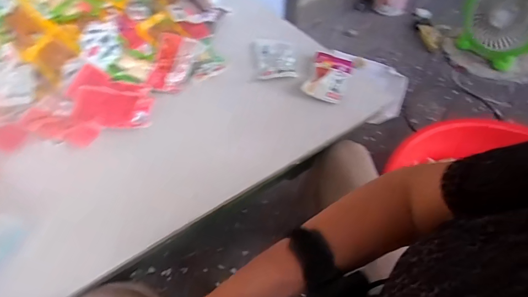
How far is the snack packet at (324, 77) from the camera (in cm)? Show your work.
Edges: (337, 55), (318, 99)
True size ≈ 9.5 cm
Size in the image = √((337 - 318)² + (99 - 55)²) = 48 px
Focal length ≈ 350 px
Depth = focal length × true size / size in the image = 350 × 9.5 / 48 = 69.3 cm
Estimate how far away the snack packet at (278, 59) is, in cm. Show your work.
Edges: (254, 59), (297, 59)
True size ≈ 9.1 cm
Size in the image = 297 - 254 = 43 px
Depth = focal length × true size / size in the image = 350 × 9.1 / 43 = 74.1 cm
